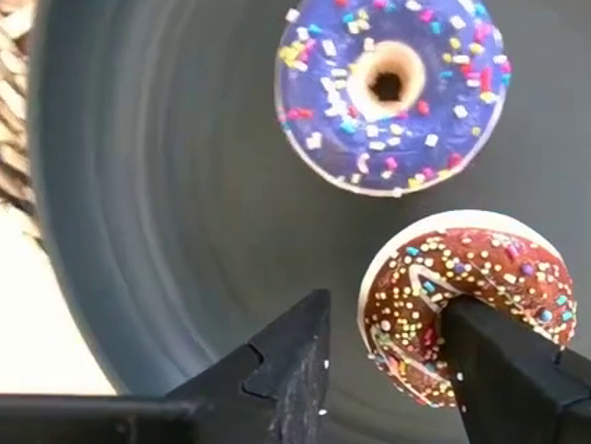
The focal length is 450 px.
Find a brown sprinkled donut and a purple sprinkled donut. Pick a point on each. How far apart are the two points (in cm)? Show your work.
Brown sprinkled donut: at (495, 290), depth ≈ 9.0 cm
Purple sprinkled donut: at (391, 81), depth ≈ 9.2 cm
Gap across the image ≈ 4.7 cm
Depth gap = 9.2 - 9.0 = 0.2 cm
Total distance = sqrt(gap across the image^2 + depth gap^2) = sqrt(4.7^2 + 0.2^2) = 4.7 cm
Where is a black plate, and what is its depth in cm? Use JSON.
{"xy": [164, 186], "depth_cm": 10.0}
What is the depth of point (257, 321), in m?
0.11
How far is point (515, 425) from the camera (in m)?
0.07
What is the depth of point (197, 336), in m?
0.10
